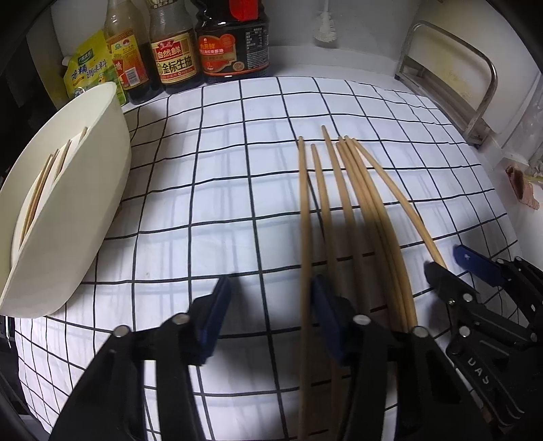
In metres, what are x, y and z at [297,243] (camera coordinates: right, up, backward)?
(0.018, -0.010, -0.138)

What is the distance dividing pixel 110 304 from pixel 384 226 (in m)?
0.216

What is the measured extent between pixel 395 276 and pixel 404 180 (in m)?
0.098

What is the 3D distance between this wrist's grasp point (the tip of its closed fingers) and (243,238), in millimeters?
34

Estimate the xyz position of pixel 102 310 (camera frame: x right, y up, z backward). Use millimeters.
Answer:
(-130, -64, -112)

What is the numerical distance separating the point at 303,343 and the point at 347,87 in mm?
282

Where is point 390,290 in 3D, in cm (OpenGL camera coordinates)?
(8.1, -4.2, -11.9)

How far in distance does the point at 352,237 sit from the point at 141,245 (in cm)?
15.6

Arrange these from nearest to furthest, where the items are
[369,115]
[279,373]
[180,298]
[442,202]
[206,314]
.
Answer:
1. [206,314]
2. [279,373]
3. [180,298]
4. [442,202]
5. [369,115]

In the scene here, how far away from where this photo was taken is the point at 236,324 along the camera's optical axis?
0.115 m

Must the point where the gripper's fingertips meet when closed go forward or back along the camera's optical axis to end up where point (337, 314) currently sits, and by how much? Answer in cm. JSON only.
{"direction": "back", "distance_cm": 5.2}

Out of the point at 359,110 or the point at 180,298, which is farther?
the point at 359,110

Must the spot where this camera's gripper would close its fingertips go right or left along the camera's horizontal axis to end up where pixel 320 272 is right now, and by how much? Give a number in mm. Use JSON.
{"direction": "right", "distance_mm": 32}

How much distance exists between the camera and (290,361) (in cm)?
10.5

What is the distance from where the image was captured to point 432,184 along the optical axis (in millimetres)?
164

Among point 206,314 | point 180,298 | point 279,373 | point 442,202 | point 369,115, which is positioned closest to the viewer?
point 206,314

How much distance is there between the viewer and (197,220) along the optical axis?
0.477 ft

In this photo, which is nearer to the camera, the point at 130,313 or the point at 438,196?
the point at 130,313

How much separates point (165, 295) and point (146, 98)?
1.015 feet

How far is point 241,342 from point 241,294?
1.17 inches

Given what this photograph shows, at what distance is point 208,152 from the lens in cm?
17.7

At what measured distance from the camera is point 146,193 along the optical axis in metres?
0.158

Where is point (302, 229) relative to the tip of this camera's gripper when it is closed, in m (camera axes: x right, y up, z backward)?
(0.022, 0.034, -0.012)

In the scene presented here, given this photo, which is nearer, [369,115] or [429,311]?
[429,311]

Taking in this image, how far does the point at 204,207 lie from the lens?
0.151m

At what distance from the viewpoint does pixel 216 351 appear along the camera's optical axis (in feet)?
0.351

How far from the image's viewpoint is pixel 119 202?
0.144 m
